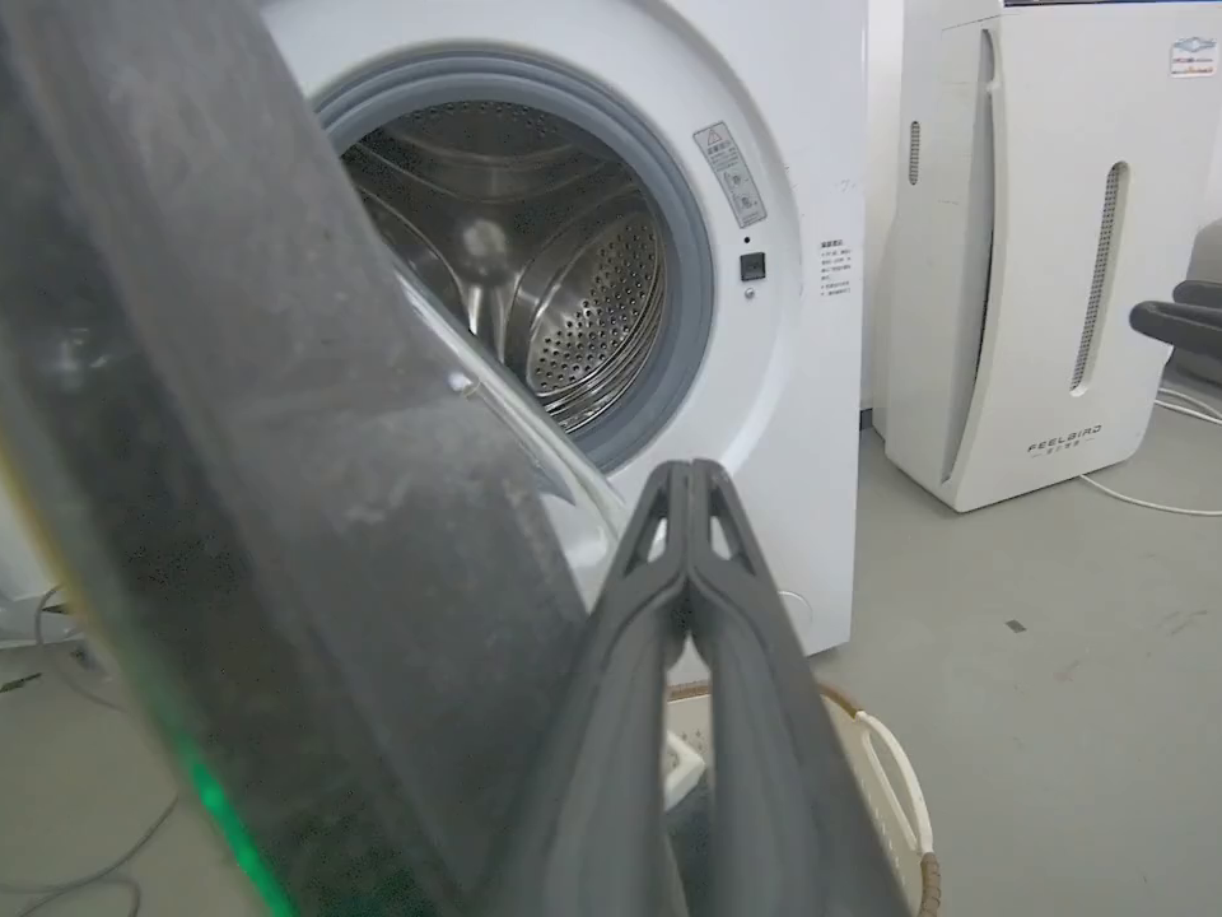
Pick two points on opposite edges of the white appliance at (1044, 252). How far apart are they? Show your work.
Actual size ≈ 41.5 cm
Endpoints: (892, 241), (1186, 263)
Size in the image = √((1186 - 892)² + (263 - 241)²) = 295 px
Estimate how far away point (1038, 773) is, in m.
0.60
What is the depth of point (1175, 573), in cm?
81.5
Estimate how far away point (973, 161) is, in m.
0.74
